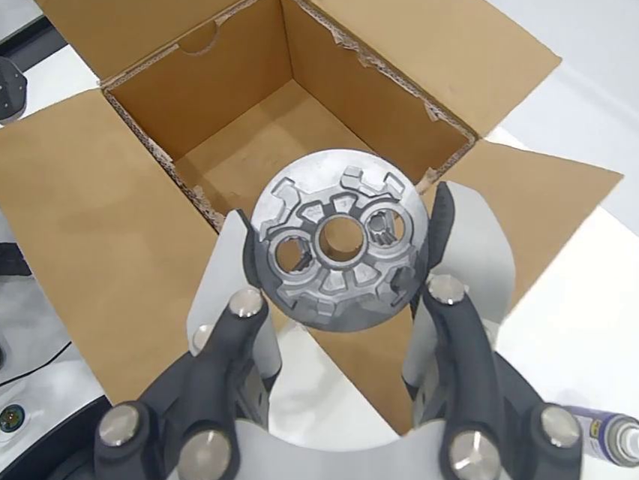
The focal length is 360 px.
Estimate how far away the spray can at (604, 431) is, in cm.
31.6
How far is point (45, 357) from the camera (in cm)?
94.7
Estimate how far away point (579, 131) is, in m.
1.310
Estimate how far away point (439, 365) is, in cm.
7.8
